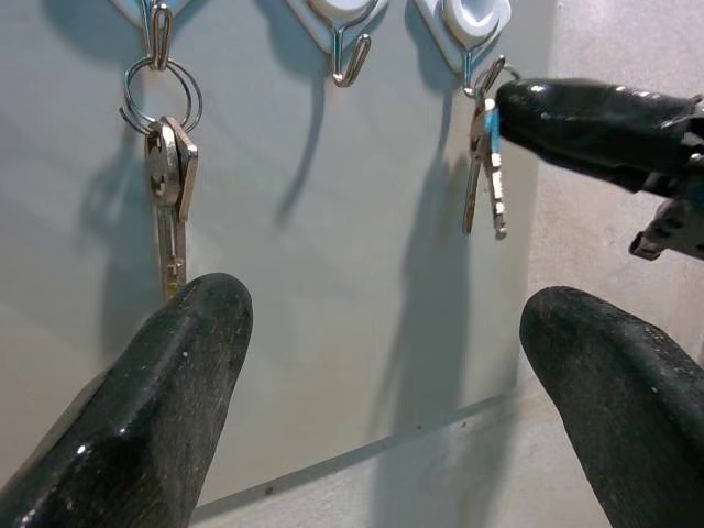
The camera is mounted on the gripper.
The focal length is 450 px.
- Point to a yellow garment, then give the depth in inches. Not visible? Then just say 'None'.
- None
- Find a silver key. Give the pixel, then the depth in inches. Not visible? Then just say 'None'.
- (171, 198), 5.2 inches
- What's the 3D distance the surface at (391, 194) to the surface at (251, 80) (inches)?
- 2.8 inches.
- What is the distance between the surface at (537, 501) and the surface at (318, 43), measured point to point (inches)?
- 12.8 inches.
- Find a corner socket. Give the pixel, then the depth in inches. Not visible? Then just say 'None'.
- None
